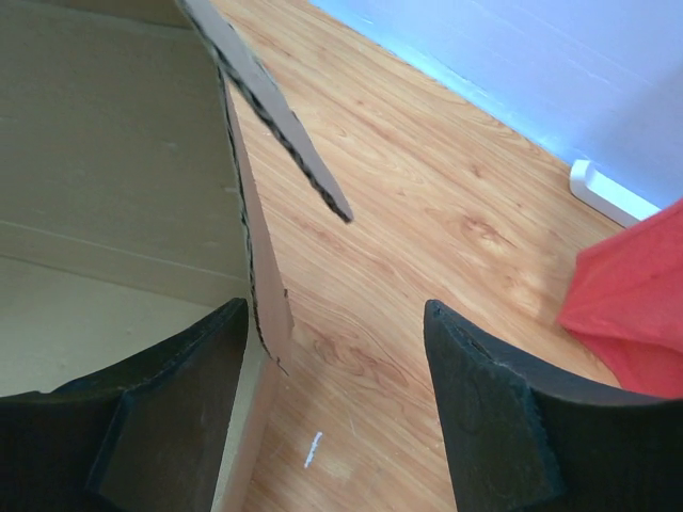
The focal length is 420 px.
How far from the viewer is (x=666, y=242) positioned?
0.272m

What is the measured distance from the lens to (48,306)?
12.26 inches

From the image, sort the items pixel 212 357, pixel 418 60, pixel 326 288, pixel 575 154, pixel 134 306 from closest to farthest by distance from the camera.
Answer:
pixel 212 357
pixel 134 306
pixel 326 288
pixel 575 154
pixel 418 60

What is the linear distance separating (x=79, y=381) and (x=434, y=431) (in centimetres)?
29.9

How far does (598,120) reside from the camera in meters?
0.441

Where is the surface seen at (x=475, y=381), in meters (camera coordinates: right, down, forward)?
(0.031, 0.029, 0.095)

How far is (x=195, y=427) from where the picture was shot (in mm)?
96

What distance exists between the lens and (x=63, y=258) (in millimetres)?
296

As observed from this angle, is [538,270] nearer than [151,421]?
No

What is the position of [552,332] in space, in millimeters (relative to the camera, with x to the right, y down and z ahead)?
(196, 73, 379)

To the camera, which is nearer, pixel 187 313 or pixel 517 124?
pixel 187 313

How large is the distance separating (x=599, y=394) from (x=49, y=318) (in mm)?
355

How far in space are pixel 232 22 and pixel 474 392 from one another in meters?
0.523

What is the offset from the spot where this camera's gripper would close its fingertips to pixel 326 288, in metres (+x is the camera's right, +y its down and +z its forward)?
(-0.004, 0.011, 0.213)

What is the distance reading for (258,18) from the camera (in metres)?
0.500

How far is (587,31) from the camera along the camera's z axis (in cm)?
39.2

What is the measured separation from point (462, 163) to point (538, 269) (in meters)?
0.136

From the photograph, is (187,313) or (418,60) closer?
(187,313)

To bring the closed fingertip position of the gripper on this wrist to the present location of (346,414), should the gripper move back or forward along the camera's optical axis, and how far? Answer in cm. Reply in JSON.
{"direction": "forward", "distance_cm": 17.0}

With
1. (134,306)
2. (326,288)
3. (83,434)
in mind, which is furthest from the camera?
(326,288)

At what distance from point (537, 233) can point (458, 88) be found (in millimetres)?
203

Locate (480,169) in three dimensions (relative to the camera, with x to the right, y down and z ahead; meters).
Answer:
(0.155, -0.092, 0.451)

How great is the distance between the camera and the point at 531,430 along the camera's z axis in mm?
67

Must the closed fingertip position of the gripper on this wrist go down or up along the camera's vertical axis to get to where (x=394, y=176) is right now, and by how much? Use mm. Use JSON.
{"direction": "up", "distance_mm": 99}

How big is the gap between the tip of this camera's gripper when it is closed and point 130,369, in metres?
0.074

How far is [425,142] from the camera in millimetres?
455

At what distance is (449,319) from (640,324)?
25.5 cm
